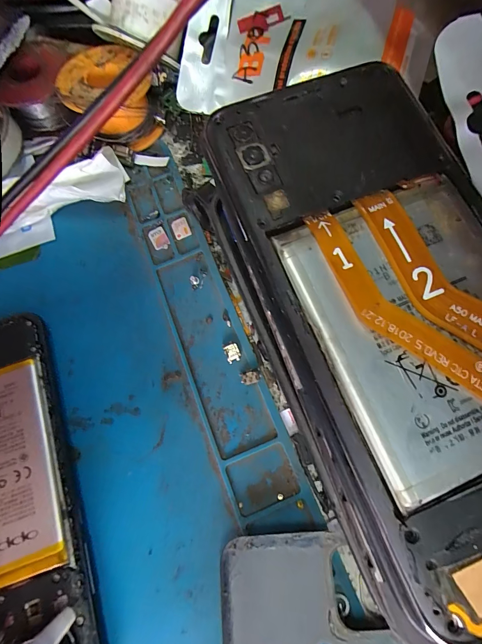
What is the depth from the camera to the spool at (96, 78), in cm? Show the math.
Edge pixels: (55, 84), (152, 84)
True size across the view ≈ 5.8 cm
Size in pixels = 152 − 55 = 97 px
Focal length ≈ 310 px
Distance = focal length × true size / size in pixels = 310 × 5.8 / 97 = 18.5 cm
